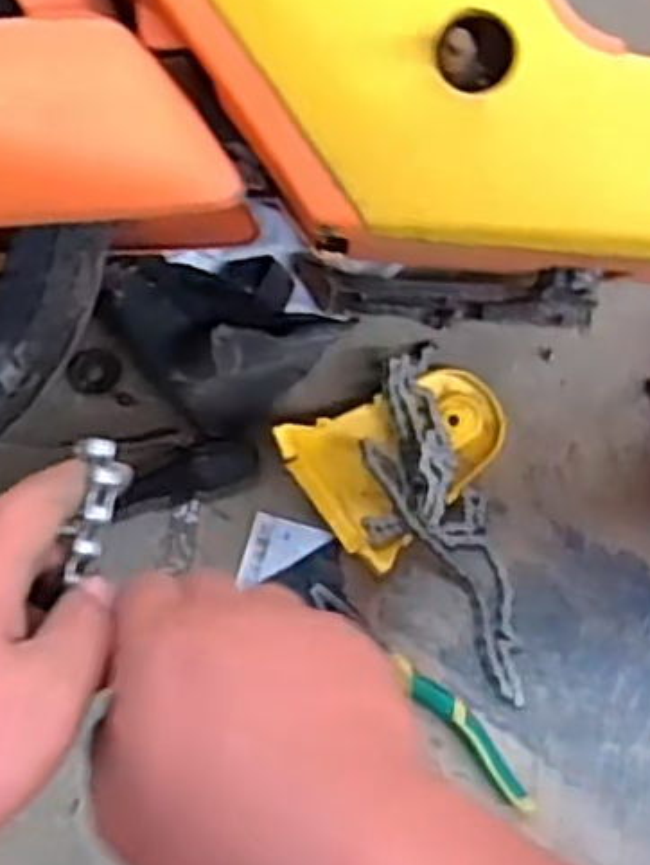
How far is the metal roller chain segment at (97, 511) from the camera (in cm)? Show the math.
Edges: (98, 437), (79, 582)
Real size ~ 5.0 cm
Size in the image = sqrt((98 - 79)**2 + (582 - 437)**2) = 146 px
Focal length ~ 1110 px
Distance from the camera = focal length * real size / size in the image = 1110 * 5.0 / 146 = 38.0 cm
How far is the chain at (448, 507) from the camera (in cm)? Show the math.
Edges: (402, 350), (513, 709)
Real size ~ 25.8 cm
Size in the image = sqrt((513 - 402)**2 + (709 - 350)**2) = 376 px
Distance from the camera = focal length * real size / size in the image = 1110 * 25.8 / 376 = 76.2 cm
